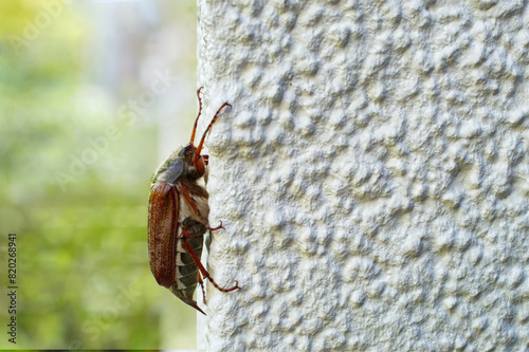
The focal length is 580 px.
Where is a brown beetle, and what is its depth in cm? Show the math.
Location: (182, 219)
Edges: (178, 297), (201, 88)
Span in pixels = √((201 − 178)² + (297 − 88)²) = 210 px
Actual span ≈ 3.4 cm
Depth = focal length × actual span / span in pixels = 580 × 3.4 / 210 = 9.4 cm
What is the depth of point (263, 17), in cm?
7.5
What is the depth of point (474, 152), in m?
0.078
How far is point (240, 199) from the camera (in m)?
0.078
